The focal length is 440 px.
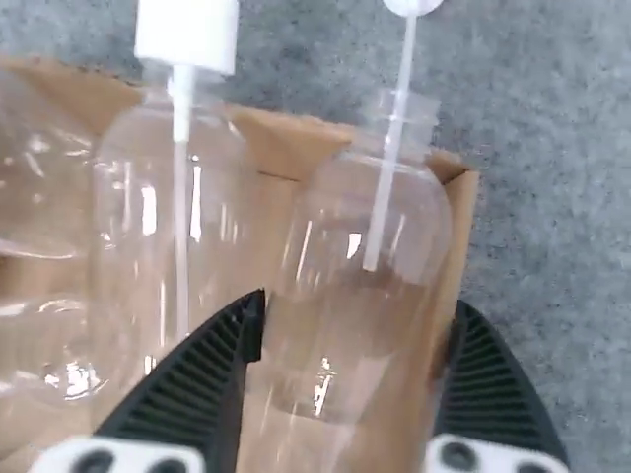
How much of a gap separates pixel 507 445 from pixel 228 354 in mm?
62

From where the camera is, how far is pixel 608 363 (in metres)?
0.16

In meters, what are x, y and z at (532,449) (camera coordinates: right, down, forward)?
(0.037, 0.037, 0.078)

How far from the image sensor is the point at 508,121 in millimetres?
172

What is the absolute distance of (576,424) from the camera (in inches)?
6.27

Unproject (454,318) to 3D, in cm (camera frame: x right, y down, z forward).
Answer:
(3.6, 2.2, 12.2)

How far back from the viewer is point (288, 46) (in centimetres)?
18.2

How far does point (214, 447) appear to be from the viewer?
0.08m

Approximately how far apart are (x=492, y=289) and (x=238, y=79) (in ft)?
0.42

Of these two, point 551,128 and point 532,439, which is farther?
point 551,128

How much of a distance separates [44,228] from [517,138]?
18.3cm

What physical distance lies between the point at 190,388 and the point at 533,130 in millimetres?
152

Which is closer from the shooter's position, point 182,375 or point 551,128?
point 182,375

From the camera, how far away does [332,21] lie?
182 millimetres

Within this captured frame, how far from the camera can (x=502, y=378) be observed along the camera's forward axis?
97mm

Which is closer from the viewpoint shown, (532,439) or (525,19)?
(532,439)

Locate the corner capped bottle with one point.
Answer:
[365, 228]

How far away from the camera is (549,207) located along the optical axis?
0.17 metres
